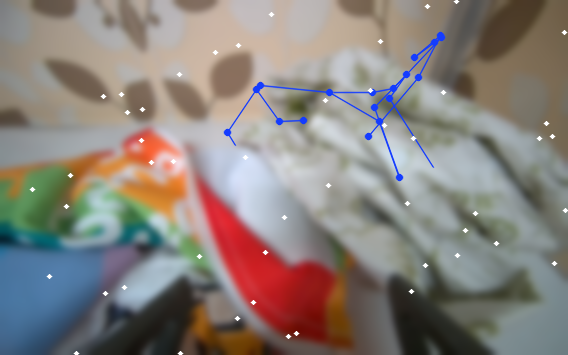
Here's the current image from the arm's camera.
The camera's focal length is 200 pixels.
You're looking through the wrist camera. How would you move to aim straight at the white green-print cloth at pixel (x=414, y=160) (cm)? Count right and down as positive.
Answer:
[9.0, -3.1]
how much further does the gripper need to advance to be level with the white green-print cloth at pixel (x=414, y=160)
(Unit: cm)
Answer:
6.7
